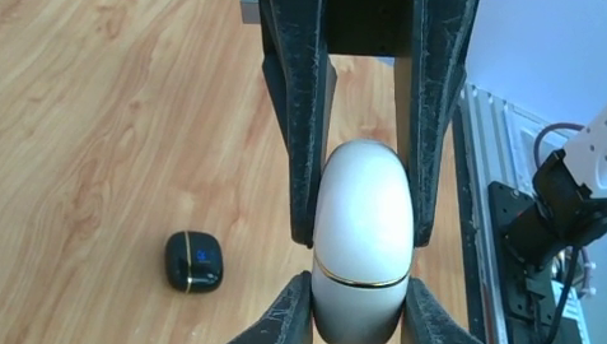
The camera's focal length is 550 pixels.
Figure out the depth difference between pixel (541, 38) and the closer pixel (262, 131)
I need it in inches. Digits only. 7.2
Is pixel (334, 289) further back in the scene than pixel (197, 71)? no
Quick one: depth of pixel (421, 57)? I need it in inches. Digits only. 5.4
which is deeper pixel (600, 193) or pixel (280, 50) pixel (600, 193)
Straight-line distance, pixel (334, 289) to pixel (197, 71)? I need it in inches. Digits only. 21.0
Please estimate how far pixel (421, 57) lies from pixel (541, 38). I need it in inches. Digits only. 29.0
